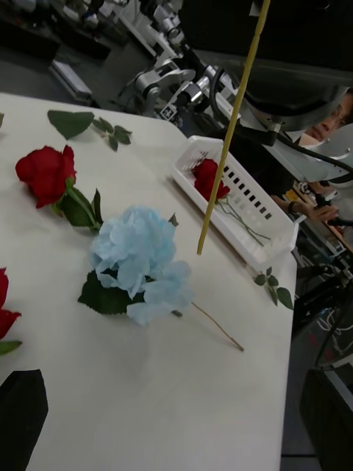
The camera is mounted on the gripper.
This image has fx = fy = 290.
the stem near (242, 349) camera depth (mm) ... 490
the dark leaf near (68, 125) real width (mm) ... 66
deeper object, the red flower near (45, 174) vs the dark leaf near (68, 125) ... dark leaf
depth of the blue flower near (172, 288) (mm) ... 341
